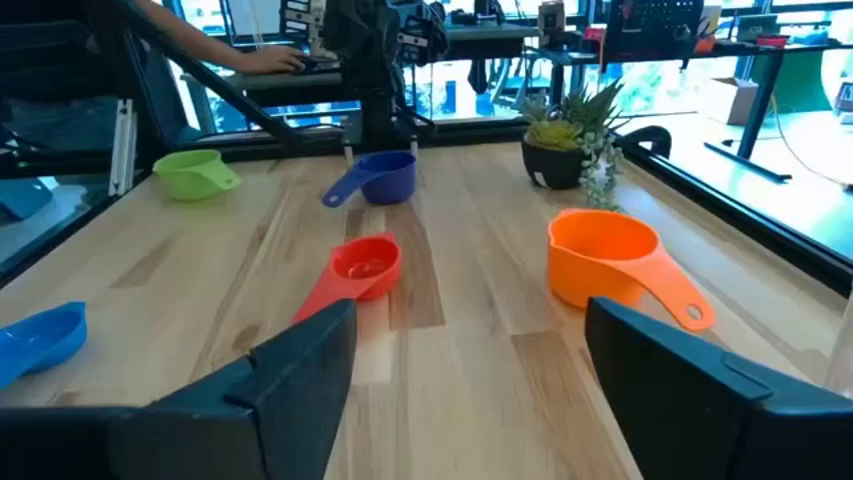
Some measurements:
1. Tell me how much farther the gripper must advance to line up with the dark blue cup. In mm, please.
The dark blue cup is 402 mm ahead.
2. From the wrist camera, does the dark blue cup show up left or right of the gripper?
Easy: left.
